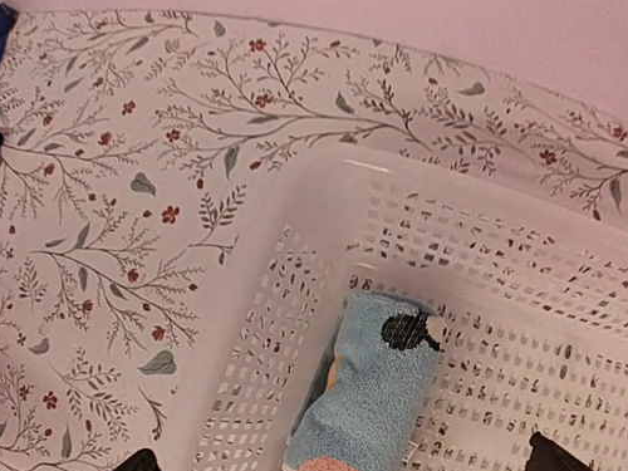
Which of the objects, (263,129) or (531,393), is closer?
(531,393)

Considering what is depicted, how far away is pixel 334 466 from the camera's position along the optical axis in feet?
0.708

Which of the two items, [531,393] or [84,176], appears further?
[84,176]

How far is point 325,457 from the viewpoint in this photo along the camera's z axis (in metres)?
0.220

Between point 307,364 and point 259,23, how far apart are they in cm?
34.6

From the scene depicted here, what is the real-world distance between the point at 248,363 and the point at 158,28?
0.406 metres

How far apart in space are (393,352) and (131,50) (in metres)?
0.432

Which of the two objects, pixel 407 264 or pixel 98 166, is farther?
pixel 98 166

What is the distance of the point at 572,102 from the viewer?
1.130 ft

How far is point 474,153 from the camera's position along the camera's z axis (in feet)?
1.105

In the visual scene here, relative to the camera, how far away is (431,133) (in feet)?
1.141

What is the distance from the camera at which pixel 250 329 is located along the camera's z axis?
0.224 metres

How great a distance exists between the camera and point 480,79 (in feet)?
1.189

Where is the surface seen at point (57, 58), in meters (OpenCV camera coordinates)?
(-0.334, -0.231, 0.457)

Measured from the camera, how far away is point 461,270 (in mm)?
275

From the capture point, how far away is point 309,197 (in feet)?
0.796

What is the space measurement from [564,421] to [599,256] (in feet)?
0.448

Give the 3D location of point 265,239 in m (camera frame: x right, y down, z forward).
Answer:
(-0.025, 0.002, 0.222)

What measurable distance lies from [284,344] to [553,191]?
0.815ft

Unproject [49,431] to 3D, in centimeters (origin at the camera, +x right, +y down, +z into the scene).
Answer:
(-23.7, 16.8, 30.2)

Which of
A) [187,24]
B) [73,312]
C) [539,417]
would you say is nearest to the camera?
[539,417]

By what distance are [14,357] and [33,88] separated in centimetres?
33.0

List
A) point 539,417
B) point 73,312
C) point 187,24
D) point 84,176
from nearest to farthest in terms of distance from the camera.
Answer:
point 539,417 → point 73,312 → point 84,176 → point 187,24
